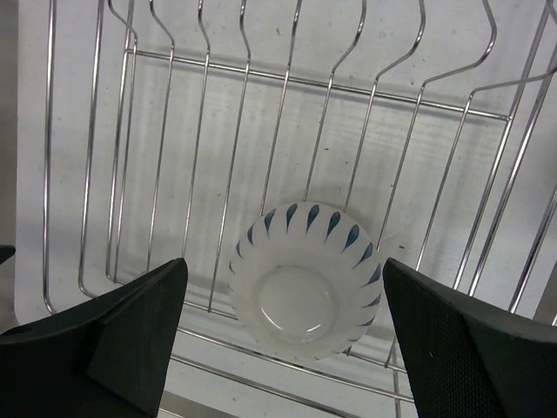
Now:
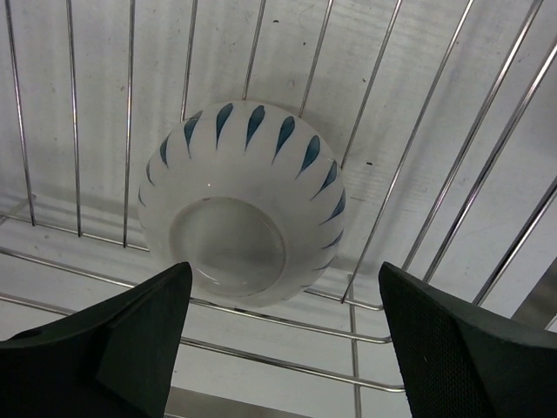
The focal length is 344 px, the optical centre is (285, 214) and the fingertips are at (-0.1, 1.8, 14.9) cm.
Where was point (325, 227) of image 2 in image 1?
[365, 290]
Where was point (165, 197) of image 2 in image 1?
[250, 266]
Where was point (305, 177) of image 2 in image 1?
[348, 252]
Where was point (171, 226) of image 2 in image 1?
[253, 287]
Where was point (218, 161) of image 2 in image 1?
[287, 240]
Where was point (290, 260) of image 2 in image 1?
[338, 315]
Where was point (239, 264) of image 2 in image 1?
[301, 317]
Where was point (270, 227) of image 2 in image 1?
[324, 288]
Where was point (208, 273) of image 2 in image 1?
[278, 324]
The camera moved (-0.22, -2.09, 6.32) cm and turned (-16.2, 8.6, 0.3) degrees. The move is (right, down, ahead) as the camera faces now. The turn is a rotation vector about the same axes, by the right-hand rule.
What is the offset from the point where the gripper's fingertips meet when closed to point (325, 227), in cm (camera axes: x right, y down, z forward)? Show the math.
In image 1: (365, 290)
Lens distortion: small
Without the rotation = (365, 290) rotated by (16.2, -8.6, -0.3) degrees = (311, 190)
Parallax in y = 190 - 227 = -37 px
Pixels from centre = 190 - 214 = -24 px
Depth = (focal length * move down - pixels from centre * move ahead) / parallax = (344 * (-2.09) - (-24) * 6.32) / (-37) = (-718.96 - (-151.68)) / (-37) = -567.28 / (-37) = 15.3 cm
Right of the camera = (x - centre x) * depth / focal length = (325 - 285) * 15.3 / 344 = 1.8 cm
Down from the camera = (y - centre y) * depth / focal length = (227 - 214) * 15.3 / 344 = 0.6 cm
Offset = (right, down, depth) - fingertips = (1.8, 0.6, 15.3) - (-0.1, 1.8, 14.9) = (1.9, -1.2, 0.4) cm
Between the fingers? maybe
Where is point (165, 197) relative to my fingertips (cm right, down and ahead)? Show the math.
In image 1: (250, 266)
Lens distortion: small
Without the rotation = (250, 266) rotated by (16.2, -8.6, -0.3) degrees = (196, 168)
Parallax in x = 196 - 165 = 31 px
Pixels from centre = 196 - 285 = -89 px
Depth = (focal length * move right - pixels from centre * move ahead) / parallax = (344 * (-0.22) - (-89) * 6.32) / 31 = (-75.68 - (-562.48)) / 31 = 486.8 / 31 = 15.7 cm
Right of the camera = (x - centre x) * depth / focal length = (165 - 285) * 15.7 / 344 = -5.5 cm
Down from the camera = (y - centre y) * depth / focal length = (197 - 214) * 15.7 / 344 = -0.8 cm
Offset = (right, down, depth) - fingertips = (-5.5, -0.8, 15.7) - (-0.1, 1.8, 14.9) = (-5.4, -2.6, 0.8) cm
Between the fingers? no
